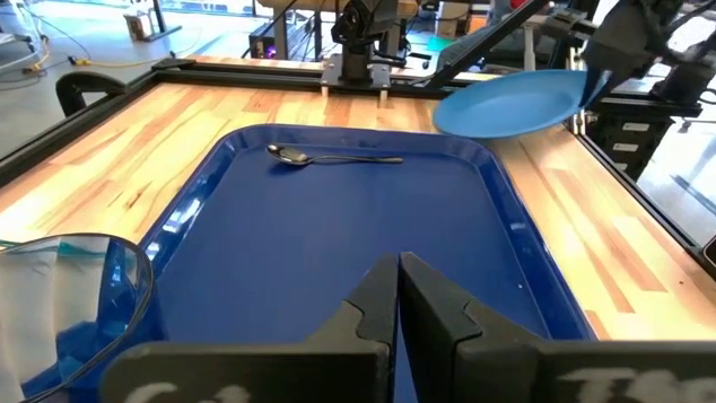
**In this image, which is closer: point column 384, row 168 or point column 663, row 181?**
Point column 384, row 168

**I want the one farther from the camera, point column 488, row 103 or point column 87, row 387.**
Point column 488, row 103

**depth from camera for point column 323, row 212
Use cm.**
38.5 centimetres

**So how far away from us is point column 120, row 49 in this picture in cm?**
345.4 centimetres

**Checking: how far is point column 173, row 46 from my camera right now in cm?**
350.4 centimetres

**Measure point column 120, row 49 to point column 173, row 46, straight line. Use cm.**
48.0 centimetres

